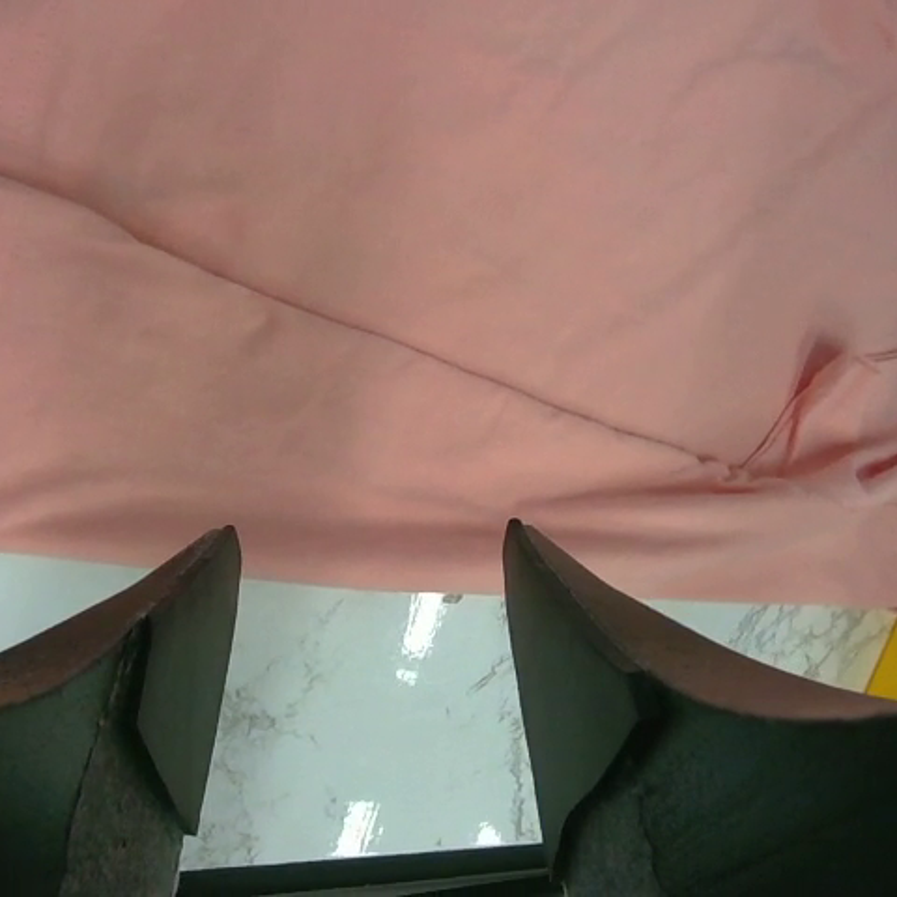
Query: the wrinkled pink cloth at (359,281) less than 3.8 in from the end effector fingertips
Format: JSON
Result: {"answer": false}
